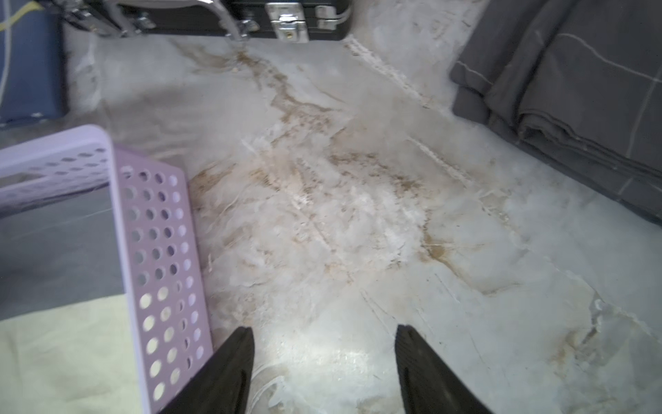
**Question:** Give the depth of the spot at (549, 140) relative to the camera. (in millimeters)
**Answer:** 183 millimeters

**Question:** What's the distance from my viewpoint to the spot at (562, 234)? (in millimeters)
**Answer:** 193 millimeters

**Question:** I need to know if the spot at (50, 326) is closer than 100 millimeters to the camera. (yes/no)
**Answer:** no

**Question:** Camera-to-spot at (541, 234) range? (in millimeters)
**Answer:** 195 millimeters

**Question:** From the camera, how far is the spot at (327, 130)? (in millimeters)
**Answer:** 220 millimeters

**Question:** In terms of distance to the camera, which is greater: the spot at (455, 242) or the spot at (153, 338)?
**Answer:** the spot at (455, 242)

